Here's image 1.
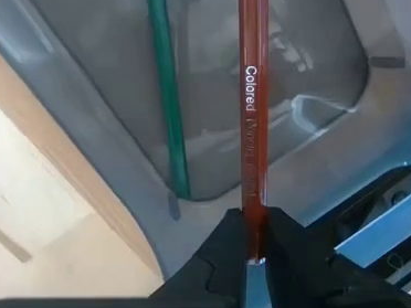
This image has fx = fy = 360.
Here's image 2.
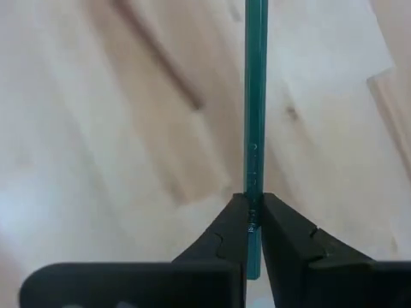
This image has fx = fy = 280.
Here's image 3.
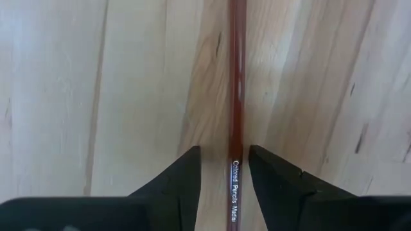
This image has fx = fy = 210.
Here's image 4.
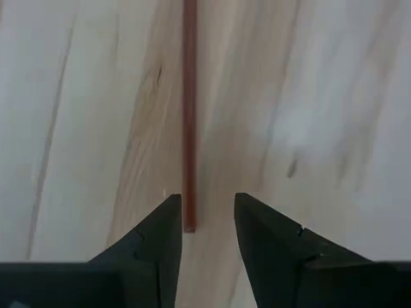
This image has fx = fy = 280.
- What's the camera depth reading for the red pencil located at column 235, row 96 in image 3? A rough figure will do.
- The camera is 97 mm from the red pencil located at column 235, row 96 in image 3.
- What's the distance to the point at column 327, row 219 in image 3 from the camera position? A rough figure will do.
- 49 mm.
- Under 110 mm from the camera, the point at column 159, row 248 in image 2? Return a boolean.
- False
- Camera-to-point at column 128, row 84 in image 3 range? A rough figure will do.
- The depth is 96 mm.
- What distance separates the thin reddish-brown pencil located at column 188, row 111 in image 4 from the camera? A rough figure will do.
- About 156 mm.
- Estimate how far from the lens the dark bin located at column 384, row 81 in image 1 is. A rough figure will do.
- The camera is 178 mm from the dark bin located at column 384, row 81 in image 1.
